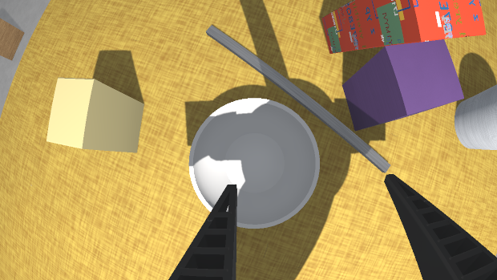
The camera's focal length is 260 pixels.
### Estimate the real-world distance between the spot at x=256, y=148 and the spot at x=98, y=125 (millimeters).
133

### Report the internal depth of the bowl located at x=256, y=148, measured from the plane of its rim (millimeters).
30

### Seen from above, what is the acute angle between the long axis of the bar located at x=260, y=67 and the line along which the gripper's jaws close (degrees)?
41

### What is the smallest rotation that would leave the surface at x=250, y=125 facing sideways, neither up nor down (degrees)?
46

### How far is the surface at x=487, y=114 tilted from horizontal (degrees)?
85

